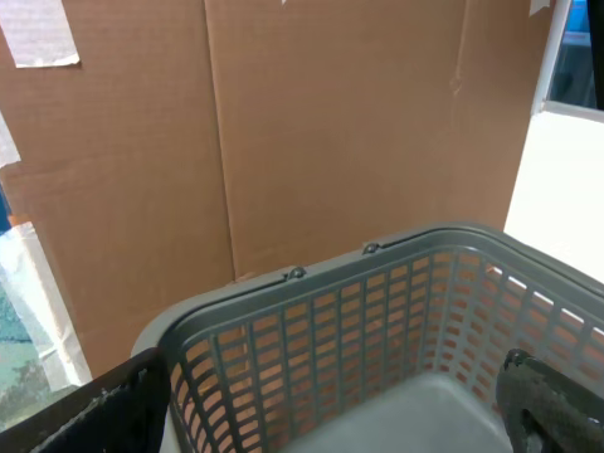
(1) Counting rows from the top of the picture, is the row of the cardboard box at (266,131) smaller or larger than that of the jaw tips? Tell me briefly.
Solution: The row number is smaller for the cardboard box at (266,131).
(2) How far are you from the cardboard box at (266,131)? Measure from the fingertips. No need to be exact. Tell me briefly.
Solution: About 42 cm straight-line.
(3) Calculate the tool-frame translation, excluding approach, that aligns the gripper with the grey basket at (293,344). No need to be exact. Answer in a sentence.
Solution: It's 4 cm left and 24 cm down.
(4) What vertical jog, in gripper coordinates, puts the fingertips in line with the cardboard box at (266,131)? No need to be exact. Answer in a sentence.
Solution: Go 4 cm down.
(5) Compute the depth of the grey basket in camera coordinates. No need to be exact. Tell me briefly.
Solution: 45 cm or so.
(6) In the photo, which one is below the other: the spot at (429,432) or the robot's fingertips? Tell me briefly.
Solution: In the photo, the spot at (429,432) is below the robot's fingertips.
